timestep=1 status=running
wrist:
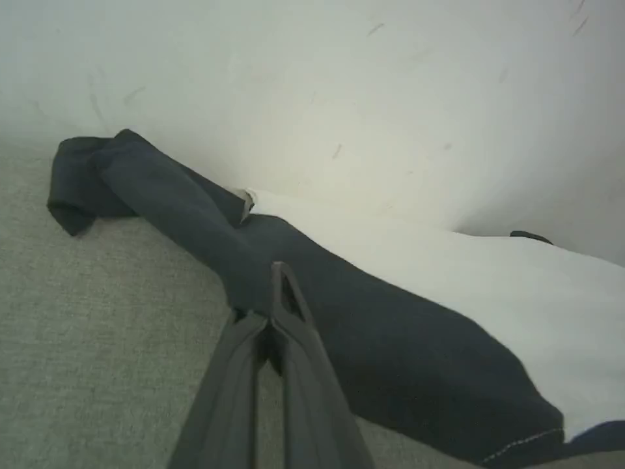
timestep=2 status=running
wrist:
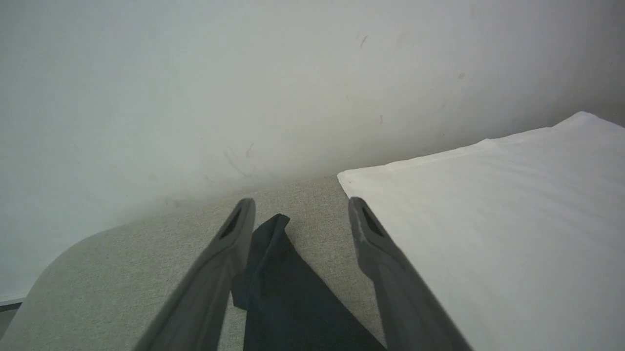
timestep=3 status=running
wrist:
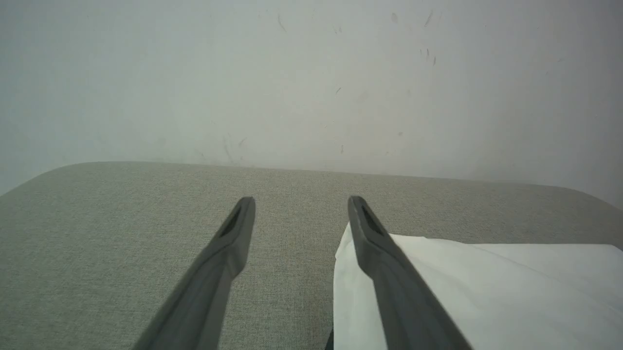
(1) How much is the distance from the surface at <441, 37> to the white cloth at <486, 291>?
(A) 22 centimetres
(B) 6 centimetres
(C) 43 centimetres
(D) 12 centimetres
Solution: C
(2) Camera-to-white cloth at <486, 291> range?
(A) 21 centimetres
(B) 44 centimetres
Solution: A
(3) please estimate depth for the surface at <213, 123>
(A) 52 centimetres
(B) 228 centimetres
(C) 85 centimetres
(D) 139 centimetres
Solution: A
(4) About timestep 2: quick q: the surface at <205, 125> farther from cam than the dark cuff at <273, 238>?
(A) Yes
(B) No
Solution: A
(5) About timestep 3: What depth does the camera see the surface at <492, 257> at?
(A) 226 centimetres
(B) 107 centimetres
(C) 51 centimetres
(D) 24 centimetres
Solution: D
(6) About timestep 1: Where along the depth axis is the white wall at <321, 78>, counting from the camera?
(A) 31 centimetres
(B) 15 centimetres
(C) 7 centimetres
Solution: A
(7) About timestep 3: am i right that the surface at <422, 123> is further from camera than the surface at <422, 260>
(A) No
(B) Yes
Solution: B
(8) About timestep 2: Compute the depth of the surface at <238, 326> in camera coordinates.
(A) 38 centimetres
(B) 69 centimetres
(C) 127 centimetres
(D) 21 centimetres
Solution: D
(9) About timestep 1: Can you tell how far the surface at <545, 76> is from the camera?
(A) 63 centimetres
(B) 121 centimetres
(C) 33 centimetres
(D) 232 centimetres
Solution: C
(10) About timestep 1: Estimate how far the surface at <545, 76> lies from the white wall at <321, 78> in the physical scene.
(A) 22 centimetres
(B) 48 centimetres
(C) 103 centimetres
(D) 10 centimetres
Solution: A
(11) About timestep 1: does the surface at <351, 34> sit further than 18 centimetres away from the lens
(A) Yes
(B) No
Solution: A
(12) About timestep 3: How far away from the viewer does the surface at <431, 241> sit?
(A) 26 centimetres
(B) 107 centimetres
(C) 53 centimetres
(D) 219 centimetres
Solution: A
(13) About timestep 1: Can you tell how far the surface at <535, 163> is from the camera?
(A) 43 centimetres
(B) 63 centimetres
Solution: A
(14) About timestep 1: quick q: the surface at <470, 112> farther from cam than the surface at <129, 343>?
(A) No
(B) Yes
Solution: B
